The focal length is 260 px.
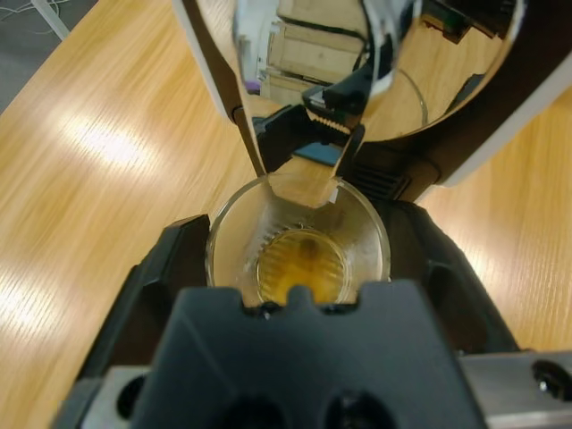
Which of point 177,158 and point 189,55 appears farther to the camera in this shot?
point 189,55

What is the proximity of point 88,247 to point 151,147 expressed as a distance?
0.339 ft

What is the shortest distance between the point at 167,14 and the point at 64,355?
0.359 meters

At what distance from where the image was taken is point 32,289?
0.211 metres

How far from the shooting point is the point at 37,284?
0.697 feet

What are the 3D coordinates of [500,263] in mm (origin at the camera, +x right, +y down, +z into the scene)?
(160, 24, 203)

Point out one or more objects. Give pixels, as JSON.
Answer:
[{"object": "glass", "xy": [298, 260]}]

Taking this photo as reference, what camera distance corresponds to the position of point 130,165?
24.2 cm

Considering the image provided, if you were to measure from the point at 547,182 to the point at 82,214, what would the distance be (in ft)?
1.311

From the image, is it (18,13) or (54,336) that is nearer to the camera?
(54,336)

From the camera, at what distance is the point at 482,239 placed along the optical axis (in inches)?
8.23

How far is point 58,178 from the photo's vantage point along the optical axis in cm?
24.1

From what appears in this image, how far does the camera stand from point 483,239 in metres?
0.209

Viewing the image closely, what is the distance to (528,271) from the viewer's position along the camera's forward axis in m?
0.200

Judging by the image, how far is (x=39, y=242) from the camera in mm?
223

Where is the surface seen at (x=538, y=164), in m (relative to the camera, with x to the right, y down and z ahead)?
(0.213, -0.058, 0.226)

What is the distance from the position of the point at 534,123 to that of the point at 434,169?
0.236 meters

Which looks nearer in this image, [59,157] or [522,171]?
[522,171]
